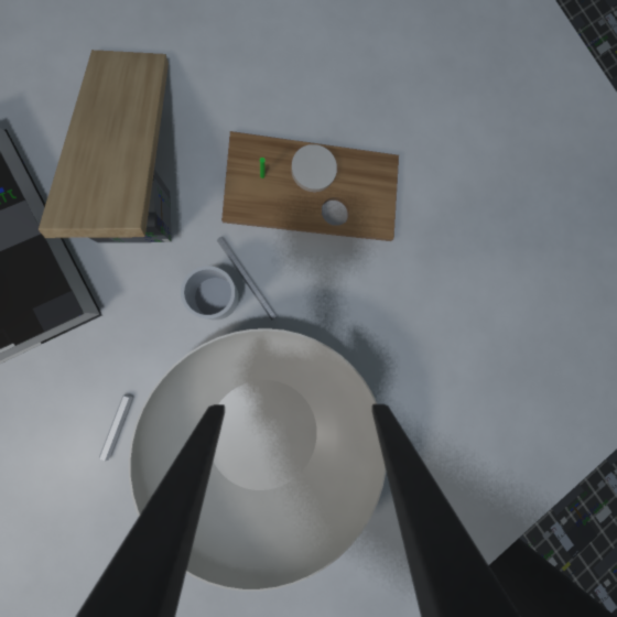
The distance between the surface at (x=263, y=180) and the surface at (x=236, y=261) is 2.9 in.
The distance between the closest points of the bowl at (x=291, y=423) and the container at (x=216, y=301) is 0.6 in.
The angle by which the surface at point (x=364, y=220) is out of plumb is 90°.
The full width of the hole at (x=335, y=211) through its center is 1.0 in.
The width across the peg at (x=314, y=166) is 1.5 in.
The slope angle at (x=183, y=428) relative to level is 35°.
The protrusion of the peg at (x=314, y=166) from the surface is 0.3 in.
